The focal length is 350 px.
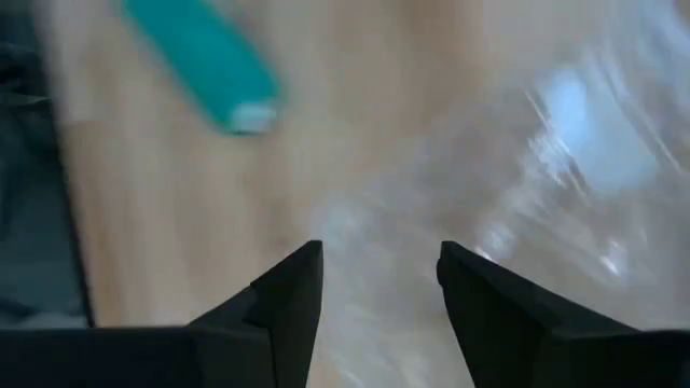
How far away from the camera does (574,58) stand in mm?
129

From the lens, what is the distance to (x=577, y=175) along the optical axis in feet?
0.431

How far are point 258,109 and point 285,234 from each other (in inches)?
2.79

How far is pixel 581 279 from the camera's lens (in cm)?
13.4

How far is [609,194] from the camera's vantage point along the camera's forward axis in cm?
12.7

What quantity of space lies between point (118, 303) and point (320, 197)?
0.745ft

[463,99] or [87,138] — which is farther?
[87,138]

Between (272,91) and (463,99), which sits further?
(272,91)

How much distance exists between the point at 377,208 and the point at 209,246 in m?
0.126

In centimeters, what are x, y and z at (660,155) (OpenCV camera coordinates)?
(10.7, -1.4, 12.0)

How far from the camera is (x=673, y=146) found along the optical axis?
11.8 centimetres

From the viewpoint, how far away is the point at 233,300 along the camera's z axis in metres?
0.069

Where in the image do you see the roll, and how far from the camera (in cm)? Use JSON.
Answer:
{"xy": [210, 59], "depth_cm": 18.3}

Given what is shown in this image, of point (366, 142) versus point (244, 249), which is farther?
point (244, 249)

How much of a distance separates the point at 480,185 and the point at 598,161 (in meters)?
0.043

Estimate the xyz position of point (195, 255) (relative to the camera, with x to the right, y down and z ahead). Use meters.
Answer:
(-0.107, 0.042, 0.239)

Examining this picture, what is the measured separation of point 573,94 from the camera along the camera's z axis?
0.130 meters

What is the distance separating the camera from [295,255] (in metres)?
0.094
